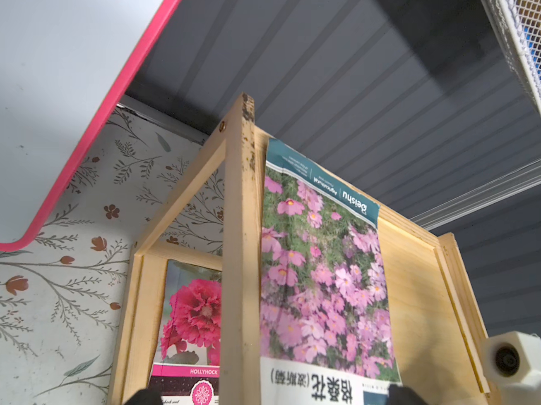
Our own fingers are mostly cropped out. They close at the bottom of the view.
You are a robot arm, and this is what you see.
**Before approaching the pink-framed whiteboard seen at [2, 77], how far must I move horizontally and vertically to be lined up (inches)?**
Shift it 6.1 inches left and 3.8 inches up.

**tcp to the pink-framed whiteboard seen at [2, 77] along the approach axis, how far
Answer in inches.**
Still 4.8 inches.

